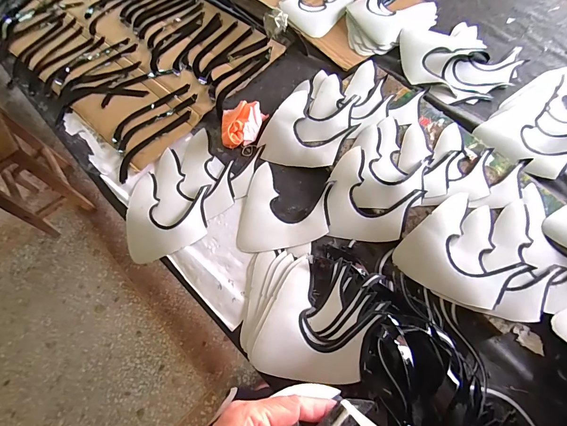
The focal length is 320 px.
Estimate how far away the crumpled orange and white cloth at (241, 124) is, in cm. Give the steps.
Edge pixels: (244, 100), (244, 146)
Physical span ~ 10.4 cm
Span in pixels = 146 - 100 = 46 px
Distance = focal length * physical span / span in pixels = 320 * 10.4 / 46 = 72.3 cm
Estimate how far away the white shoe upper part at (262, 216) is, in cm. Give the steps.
Edge pixels: (238, 225), (328, 225)
Physical span ~ 18.1 cm
Span in pixels = 328 - 238 = 90 px
Distance = focal length * physical span / span in pixels = 320 * 18.1 / 90 = 64.4 cm
